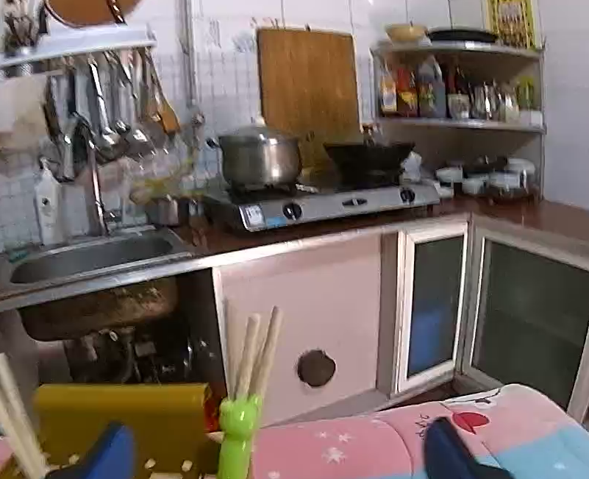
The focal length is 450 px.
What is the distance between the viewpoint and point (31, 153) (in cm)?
131.5

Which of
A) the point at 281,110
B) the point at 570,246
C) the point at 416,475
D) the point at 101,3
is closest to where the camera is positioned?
the point at 416,475

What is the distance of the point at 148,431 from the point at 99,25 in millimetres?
1496

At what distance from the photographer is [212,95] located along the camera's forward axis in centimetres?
156.8

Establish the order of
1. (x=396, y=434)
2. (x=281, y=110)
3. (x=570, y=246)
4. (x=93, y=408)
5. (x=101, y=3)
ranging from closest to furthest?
(x=93, y=408)
(x=396, y=434)
(x=570, y=246)
(x=101, y=3)
(x=281, y=110)

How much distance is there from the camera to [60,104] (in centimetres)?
128.8

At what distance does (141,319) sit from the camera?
3.631 feet

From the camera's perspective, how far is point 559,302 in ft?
3.98

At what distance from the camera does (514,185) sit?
5.424 feet

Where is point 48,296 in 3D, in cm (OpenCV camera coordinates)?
(-54.3, 11.2, 89.4)

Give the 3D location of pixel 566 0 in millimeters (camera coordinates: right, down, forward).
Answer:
(1126, -1037, 1450)

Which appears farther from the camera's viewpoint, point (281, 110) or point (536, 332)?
point (281, 110)

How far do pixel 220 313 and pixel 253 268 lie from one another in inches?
5.86

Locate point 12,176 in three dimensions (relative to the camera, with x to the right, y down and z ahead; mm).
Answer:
(-933, -238, 1297)

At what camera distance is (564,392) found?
120.3 cm

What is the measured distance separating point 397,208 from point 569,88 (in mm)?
993

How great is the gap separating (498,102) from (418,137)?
425mm

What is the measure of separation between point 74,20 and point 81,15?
1.19 inches

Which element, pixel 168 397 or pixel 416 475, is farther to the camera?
pixel 416 475

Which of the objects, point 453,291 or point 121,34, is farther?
point 453,291

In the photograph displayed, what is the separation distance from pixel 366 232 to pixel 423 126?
91.7 centimetres

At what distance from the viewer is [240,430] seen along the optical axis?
0.20m

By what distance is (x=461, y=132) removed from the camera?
2055mm
